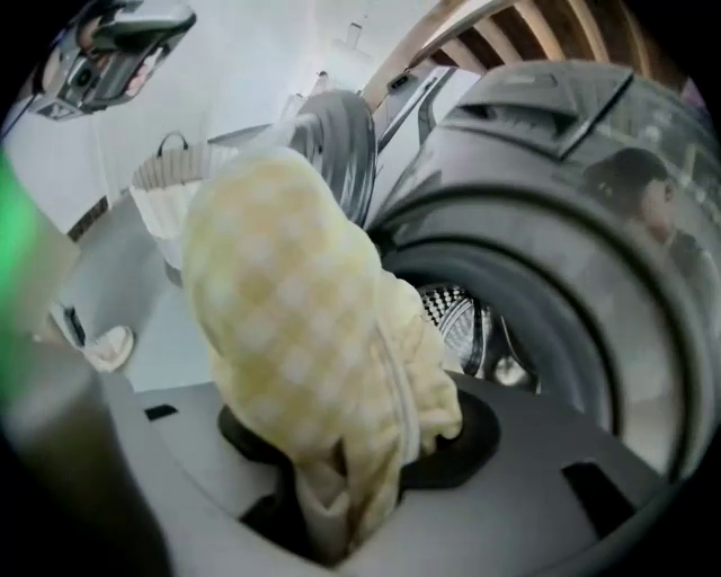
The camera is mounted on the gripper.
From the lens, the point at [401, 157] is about 17 in away.
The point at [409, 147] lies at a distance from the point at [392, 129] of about 6 in.
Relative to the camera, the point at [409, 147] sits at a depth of 16 in.
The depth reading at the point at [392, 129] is 18 in.
